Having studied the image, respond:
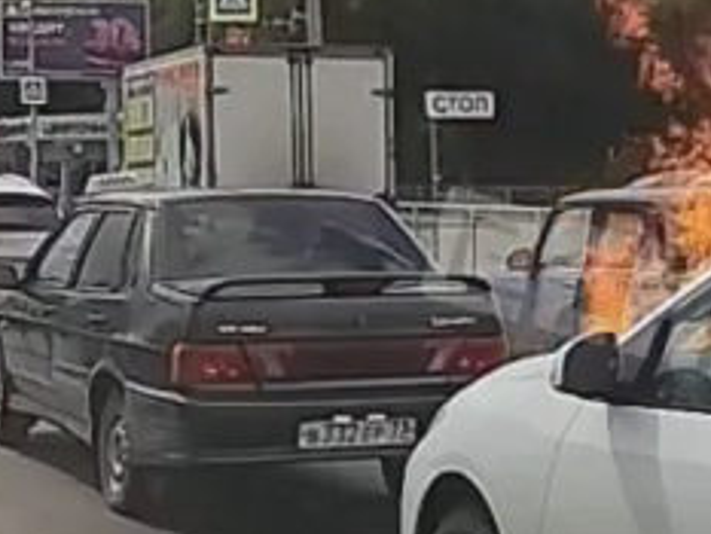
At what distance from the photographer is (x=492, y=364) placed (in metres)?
11.7

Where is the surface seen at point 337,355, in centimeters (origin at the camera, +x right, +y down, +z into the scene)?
(-8, 38, 1144)

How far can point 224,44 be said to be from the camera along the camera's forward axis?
28523 mm

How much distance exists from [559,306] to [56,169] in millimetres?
60415

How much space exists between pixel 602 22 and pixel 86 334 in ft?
142

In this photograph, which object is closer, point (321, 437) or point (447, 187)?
point (321, 437)

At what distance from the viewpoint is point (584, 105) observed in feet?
197

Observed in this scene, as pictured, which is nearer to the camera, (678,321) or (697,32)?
(678,321)

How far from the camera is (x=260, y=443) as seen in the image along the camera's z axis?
36.9 feet

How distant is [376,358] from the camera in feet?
37.7

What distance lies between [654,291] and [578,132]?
4797 centimetres

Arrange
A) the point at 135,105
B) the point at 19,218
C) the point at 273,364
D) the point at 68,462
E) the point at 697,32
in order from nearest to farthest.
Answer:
1. the point at 273,364
2. the point at 68,462
3. the point at 19,218
4. the point at 135,105
5. the point at 697,32

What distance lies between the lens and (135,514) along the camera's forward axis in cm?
1198

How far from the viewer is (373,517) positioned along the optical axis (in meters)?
12.2

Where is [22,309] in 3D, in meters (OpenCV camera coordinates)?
(-1.76, 0.23, 13.95)

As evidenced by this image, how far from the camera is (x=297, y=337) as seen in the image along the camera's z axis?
37.4 ft

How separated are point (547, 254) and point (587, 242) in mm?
376

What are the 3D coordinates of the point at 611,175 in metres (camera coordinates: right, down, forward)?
(5.73, -2.05, 59.04)

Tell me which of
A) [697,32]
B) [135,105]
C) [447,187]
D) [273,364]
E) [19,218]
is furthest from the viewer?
[447,187]

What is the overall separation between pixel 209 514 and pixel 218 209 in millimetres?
1475

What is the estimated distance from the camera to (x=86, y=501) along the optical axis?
1271 centimetres

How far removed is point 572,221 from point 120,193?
257 centimetres

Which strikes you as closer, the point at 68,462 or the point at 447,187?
the point at 68,462
